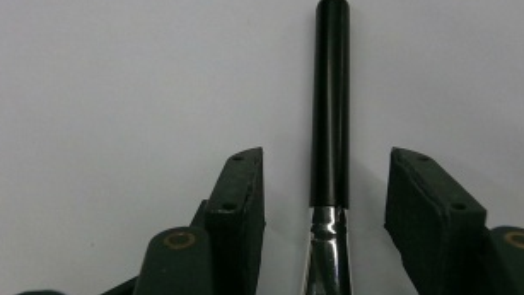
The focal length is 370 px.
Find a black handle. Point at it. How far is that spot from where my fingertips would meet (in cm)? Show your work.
Where the fingertips would meet: at (323, 176), depth: about 11.2 cm
Black handle: at (328, 161), depth: about 11.1 cm
Ahead = object depth - fingertip depth = 11.1 - 11.2 = -0.1 cm
Right of the fingertips: about 0.1 cm
Down from the fingertips: about -0.5 cm
Distance = sqrt(ahead^2 + right^2 + down^2) = sqrt((-0.1)^2 + 0.1^2 + (-0.5)^2) = 0.5 cm
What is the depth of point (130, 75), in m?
0.126
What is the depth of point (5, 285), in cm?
10.8
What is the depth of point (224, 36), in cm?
13.1
